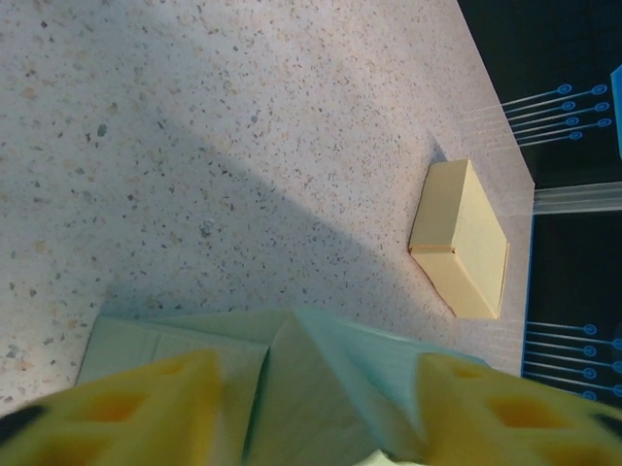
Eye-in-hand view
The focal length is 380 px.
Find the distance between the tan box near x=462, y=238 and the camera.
0.338 meters
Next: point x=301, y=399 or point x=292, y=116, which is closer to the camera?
Point x=301, y=399
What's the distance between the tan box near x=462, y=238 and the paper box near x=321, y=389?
0.292 meters
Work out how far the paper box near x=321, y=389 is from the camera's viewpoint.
0.080 meters
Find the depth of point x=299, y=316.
0.093 meters
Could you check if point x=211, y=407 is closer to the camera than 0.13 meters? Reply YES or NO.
YES
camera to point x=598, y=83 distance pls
0.524 meters
